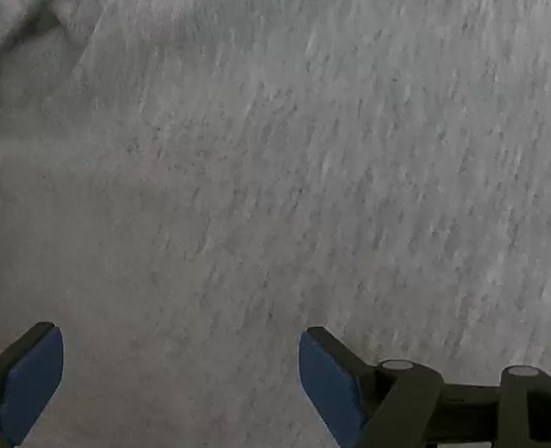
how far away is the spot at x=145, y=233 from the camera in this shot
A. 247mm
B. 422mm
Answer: A.
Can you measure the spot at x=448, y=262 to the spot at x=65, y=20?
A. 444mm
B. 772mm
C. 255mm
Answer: C.
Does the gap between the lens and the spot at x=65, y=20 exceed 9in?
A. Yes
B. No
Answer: A.
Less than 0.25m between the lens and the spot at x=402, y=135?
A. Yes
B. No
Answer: A.
